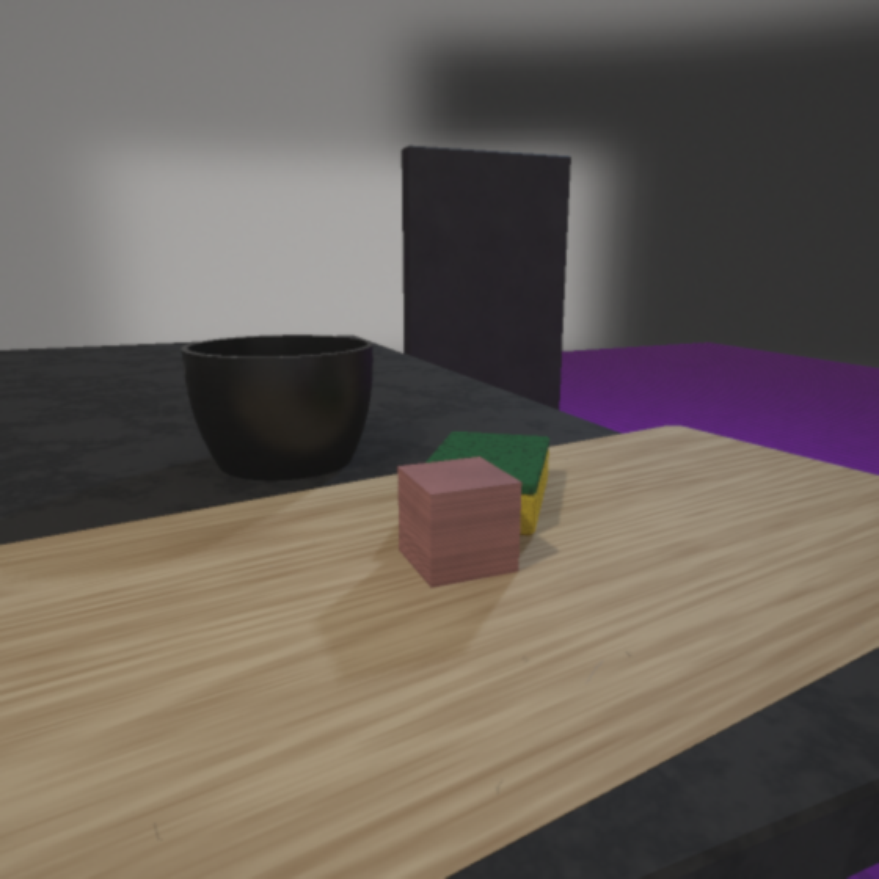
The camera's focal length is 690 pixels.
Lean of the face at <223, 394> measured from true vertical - 5°
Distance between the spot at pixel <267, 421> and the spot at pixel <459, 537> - 7 inches
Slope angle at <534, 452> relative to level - 1°
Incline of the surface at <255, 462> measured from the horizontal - 68°
